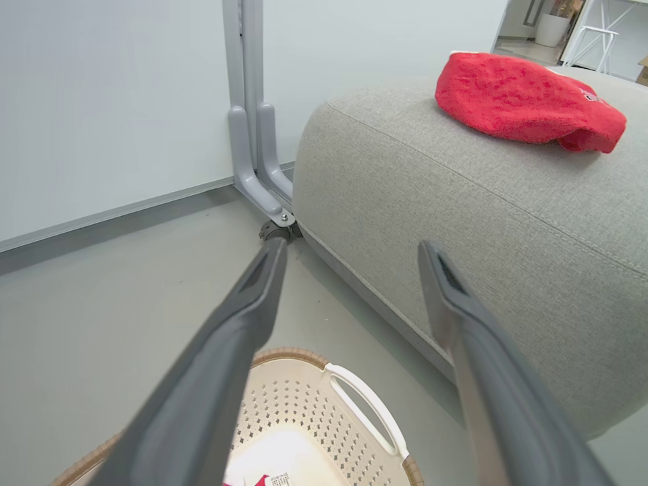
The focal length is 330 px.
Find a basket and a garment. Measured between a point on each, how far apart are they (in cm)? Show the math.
Basket: at (307, 436), depth ≈ 41.6 cm
Garment: at (518, 102), depth ≈ 37.3 cm
Difference across the image ≈ 47.6 cm
Depth difference = 41.6 − 37.3 = 4.3 cm
Total distance = √(difference across the image² + depth difference²) = √(47.6² + 4.3²) = 47.8 cm
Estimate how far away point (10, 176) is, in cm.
48.6
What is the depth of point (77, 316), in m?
0.52
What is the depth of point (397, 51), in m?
0.89
